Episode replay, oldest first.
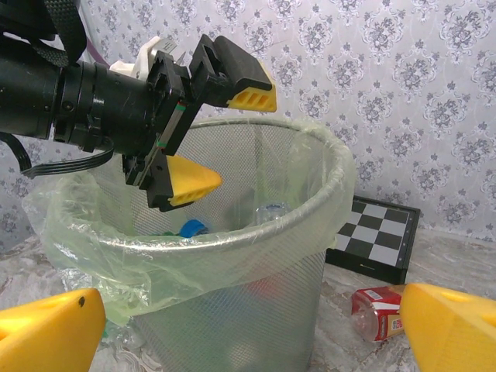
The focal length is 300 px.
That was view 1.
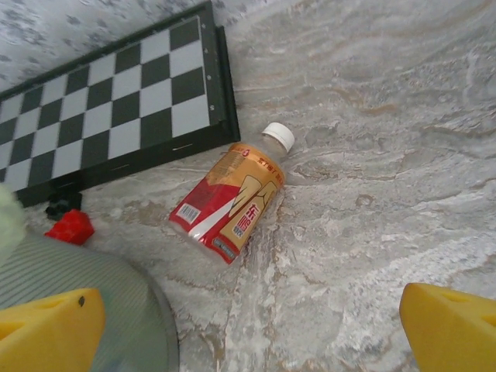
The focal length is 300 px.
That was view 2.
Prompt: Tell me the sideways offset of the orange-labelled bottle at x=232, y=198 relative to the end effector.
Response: left 1.3 centimetres

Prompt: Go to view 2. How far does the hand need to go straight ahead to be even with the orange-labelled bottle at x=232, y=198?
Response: 14.1 centimetres

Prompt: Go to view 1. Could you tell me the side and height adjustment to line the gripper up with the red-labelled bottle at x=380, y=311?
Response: right 16.7 centimetres and down 23.4 centimetres

